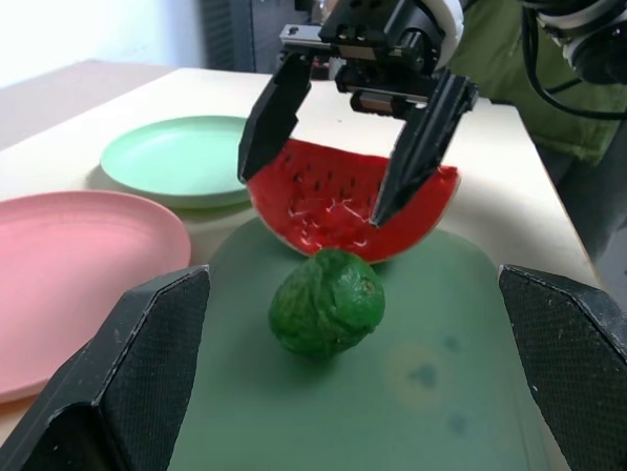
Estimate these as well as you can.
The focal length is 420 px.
The lime at (x=328, y=303) and the point at (x=191, y=147) are 34 cm apart.
The point at (x=154, y=246) and the point at (x=609, y=305) are 30 cm apart.
The point at (x=275, y=321) and the point at (x=173, y=340) are 14 cm apart.
